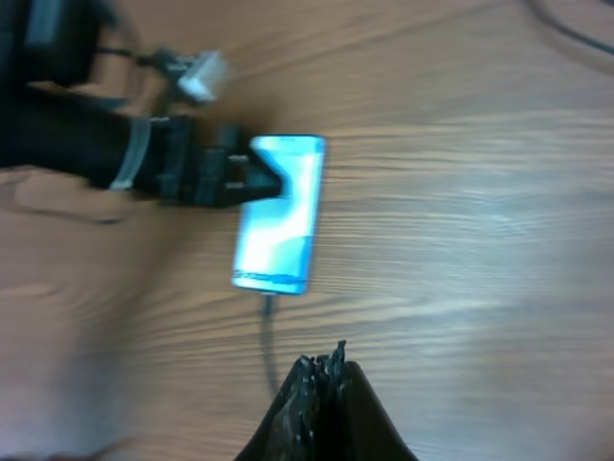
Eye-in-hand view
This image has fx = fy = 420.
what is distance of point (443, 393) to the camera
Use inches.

Approx. 13.4 in

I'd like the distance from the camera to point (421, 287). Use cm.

Approx. 36.0 cm

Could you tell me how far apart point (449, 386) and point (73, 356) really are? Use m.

Approx. 0.418 m

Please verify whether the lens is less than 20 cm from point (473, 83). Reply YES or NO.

NO

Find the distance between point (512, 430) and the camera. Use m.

Approx. 0.317 m

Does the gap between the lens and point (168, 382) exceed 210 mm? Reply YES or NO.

YES

